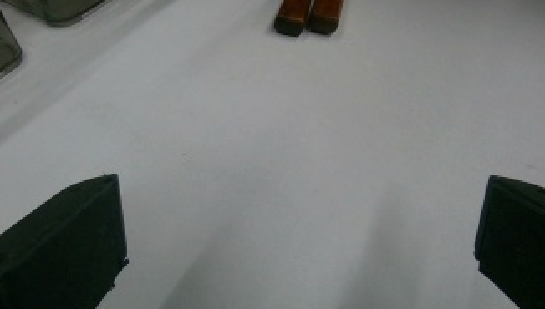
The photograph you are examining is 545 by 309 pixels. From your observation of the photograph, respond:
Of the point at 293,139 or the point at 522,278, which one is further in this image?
the point at 293,139

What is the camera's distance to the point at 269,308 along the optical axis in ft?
0.382

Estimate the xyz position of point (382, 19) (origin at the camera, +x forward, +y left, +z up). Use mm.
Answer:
(229, -68, 85)

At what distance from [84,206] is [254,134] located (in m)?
0.095

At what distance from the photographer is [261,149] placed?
0.156 m

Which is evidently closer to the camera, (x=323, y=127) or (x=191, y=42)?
(x=323, y=127)

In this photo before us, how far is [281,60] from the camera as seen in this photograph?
7.60 inches

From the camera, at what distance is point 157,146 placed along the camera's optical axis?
0.497 ft

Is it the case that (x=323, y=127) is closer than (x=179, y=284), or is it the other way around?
(x=179, y=284)

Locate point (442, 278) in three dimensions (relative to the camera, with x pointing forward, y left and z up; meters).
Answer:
(0.129, -0.061, -0.044)

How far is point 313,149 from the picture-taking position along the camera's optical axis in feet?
0.522

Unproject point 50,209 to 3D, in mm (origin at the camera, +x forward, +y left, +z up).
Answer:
(71, 44, -11)

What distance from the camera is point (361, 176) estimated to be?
0.153 m

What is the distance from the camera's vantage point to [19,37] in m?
0.184

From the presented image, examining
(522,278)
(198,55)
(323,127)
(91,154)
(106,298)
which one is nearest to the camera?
(522,278)

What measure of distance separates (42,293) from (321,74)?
0.521 ft

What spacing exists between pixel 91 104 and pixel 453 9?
0.232 metres

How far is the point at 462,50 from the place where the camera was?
8.54 inches

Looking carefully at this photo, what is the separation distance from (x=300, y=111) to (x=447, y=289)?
0.095m

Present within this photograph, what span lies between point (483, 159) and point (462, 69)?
0.212 ft

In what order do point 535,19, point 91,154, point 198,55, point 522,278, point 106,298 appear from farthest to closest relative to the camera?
point 535,19, point 198,55, point 91,154, point 106,298, point 522,278

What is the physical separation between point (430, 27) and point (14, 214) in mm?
238

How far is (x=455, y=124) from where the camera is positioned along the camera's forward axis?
178 mm
